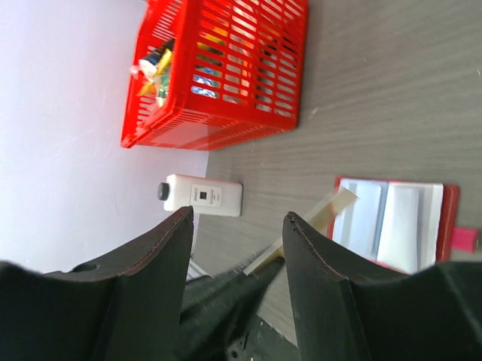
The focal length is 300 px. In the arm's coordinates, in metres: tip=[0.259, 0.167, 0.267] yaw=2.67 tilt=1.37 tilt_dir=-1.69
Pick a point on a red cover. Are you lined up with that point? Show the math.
Red cover: pixel (450, 189)
Going straight down, the gripper lands at: (474, 240)
Gap right in the image: about -0.010 m
Gap up in the image: about 0.051 m
Image right, in the arm's axes = (cos(yaw), sin(yaw)) = (cos(2.67), sin(2.67)) = (-0.891, 0.454)
Image up, in the arm's axes = (-sin(yaw), cos(yaw)) = (-0.454, -0.891)
Move = gap right * image right + gap up * image up = -0.010 * (-0.891, 0.454) + 0.051 * (-0.454, -0.891) = (-0.014, -0.050) m
Goal = tip + move = (0.259, 0.167) + (-0.014, -0.050) = (0.245, 0.117) m
Length of the move = sqrt((-0.014)^2 + (-0.050)^2) = 0.052 m
Lined up (within 0.02 m)? 0.052 >= 0.02, so no
